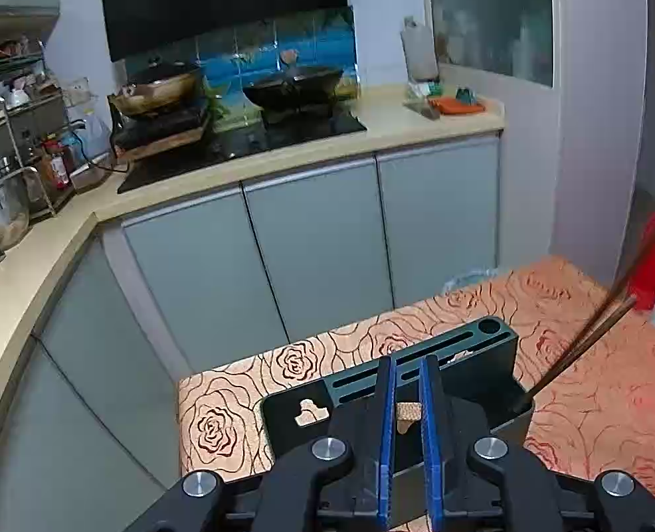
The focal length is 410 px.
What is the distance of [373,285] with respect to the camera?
1283 millimetres

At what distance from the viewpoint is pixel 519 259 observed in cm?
116.7

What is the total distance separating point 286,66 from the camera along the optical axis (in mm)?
1167

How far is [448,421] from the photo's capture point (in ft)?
0.285

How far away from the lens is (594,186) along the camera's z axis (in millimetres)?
903

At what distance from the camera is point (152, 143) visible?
3.472ft

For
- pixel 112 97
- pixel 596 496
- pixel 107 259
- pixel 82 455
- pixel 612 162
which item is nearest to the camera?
pixel 596 496

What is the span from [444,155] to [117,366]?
1.063 metres

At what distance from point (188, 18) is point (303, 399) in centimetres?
133.0

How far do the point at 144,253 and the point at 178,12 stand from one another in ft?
2.622

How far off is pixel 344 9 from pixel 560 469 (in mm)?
1533

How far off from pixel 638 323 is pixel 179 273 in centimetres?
111.1

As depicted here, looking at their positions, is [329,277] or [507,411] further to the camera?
[329,277]

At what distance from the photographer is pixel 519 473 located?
0.065 m

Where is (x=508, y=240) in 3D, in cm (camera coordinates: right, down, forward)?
(57.1, -8.4, 121.1)

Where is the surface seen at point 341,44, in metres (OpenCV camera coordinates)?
(0.024, -0.828, 1.385)

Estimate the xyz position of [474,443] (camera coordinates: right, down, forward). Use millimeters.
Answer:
(30, 38, 77)

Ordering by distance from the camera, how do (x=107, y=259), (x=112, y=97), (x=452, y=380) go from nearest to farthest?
(x=452, y=380)
(x=107, y=259)
(x=112, y=97)

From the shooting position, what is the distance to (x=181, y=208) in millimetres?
1046

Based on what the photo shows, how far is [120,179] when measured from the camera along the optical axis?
1.175 metres

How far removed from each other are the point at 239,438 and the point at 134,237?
2.591ft

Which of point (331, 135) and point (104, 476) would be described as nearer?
point (104, 476)

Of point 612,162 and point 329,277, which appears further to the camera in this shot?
point 329,277
